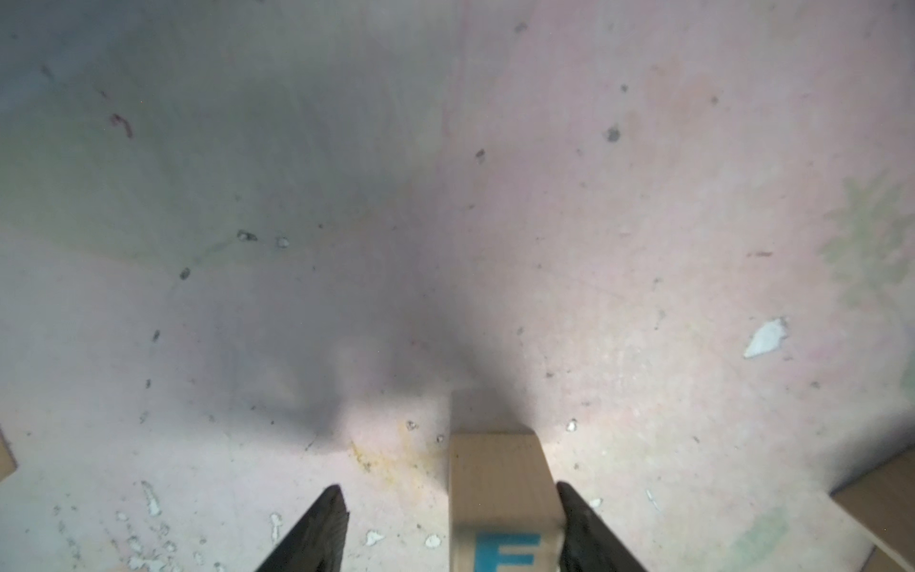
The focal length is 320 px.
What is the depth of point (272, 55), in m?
0.07
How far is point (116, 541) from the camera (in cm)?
12.2
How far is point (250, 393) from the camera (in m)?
0.10
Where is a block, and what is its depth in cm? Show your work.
Pixel: (506, 515)
Edge pixels: (449, 503), (560, 502)
Size in pixels = √((560 - 449)² + (503 - 502)²) = 111 px
Real size ≈ 2.8 cm
Distance = focal length × real size / size in pixels = 320 × 2.8 / 111 = 8.1 cm
